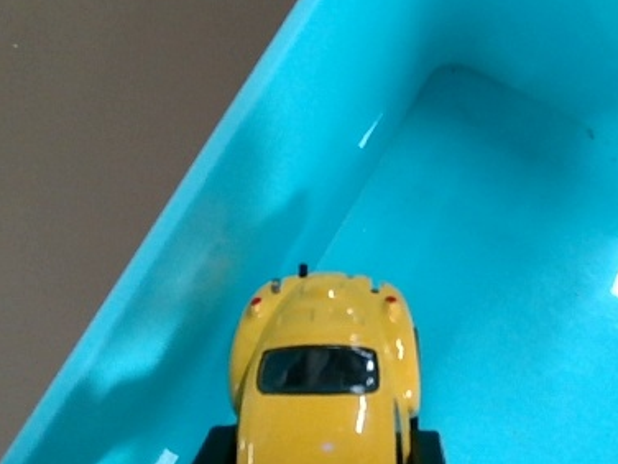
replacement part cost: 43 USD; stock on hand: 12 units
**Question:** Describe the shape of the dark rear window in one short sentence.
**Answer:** It is a wide rectangle with rounded corners.

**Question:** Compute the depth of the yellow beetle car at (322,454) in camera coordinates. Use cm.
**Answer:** 13.6 centimetres.

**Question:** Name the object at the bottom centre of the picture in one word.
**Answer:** Car

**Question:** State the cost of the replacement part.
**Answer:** It costs 43 USD.

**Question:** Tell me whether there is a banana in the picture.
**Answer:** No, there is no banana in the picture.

